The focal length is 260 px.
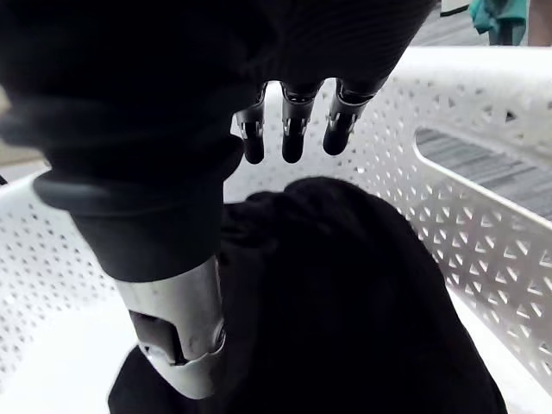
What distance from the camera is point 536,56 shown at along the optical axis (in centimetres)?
9.9

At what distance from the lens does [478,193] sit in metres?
0.152

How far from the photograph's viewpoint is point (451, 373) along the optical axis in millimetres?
121

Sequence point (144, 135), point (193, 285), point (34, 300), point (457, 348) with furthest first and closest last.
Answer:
point (34, 300), point (457, 348), point (193, 285), point (144, 135)

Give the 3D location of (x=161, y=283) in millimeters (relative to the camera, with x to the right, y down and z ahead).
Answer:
(-27, 17, 65)

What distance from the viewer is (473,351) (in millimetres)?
120

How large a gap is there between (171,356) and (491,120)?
161 millimetres

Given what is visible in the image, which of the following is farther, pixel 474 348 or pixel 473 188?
pixel 473 188

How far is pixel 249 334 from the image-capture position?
13.5cm

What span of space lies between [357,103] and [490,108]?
6.8 cm

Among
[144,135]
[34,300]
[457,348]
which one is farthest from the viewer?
[34,300]

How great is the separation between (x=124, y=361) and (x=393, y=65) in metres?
0.220

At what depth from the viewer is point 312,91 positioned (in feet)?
0.355

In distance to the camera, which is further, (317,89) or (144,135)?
(317,89)

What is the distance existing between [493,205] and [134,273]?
0.178 meters

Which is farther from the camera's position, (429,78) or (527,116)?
(429,78)

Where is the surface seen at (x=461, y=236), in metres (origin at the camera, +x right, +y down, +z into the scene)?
(0.129, 0.013, 0.175)

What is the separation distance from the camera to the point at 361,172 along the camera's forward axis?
26.3 cm

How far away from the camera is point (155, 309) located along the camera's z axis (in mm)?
67

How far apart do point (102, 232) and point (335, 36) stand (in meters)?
0.062

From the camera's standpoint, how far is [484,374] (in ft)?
0.382

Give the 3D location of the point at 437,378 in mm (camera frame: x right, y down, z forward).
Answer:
(80, 77, 124)

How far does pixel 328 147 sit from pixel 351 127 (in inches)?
0.74
